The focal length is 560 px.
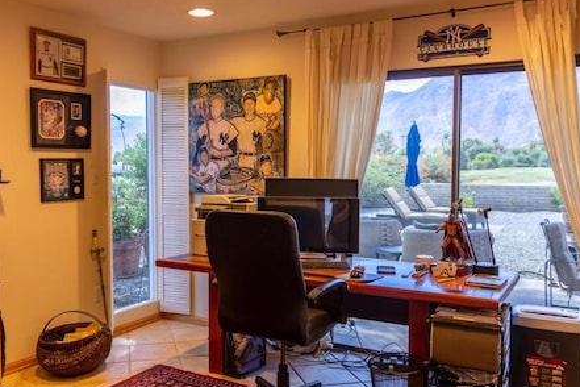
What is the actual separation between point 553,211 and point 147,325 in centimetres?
308

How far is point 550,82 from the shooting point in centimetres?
328

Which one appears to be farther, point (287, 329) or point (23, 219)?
point (23, 219)

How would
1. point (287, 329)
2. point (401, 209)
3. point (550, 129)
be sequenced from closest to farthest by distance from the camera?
point (287, 329), point (550, 129), point (401, 209)

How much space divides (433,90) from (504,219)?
3.11 feet

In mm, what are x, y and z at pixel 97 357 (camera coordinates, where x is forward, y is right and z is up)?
(3415, -1202, -1025)

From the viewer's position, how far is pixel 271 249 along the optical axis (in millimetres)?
2572

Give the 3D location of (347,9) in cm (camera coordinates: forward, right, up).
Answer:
(378, 38, 122)

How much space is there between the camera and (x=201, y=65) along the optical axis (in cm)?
449

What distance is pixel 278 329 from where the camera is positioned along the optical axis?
8.84 ft

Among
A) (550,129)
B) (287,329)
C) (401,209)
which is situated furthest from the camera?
(401,209)

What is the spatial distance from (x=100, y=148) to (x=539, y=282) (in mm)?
3119

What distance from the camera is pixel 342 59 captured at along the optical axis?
3886 mm

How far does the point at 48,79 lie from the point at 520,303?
3.39 meters

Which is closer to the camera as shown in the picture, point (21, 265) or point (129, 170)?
point (21, 265)

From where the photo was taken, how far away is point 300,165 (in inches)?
163

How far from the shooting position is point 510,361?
123 inches

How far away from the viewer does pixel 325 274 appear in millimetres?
3170

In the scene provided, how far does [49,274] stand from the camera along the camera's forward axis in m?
3.71

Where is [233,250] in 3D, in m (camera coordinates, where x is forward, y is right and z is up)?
(2.67, -0.27, -0.27)

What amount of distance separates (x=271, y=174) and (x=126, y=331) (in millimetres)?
1687

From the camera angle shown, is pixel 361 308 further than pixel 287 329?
Yes

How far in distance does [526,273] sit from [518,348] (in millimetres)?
692
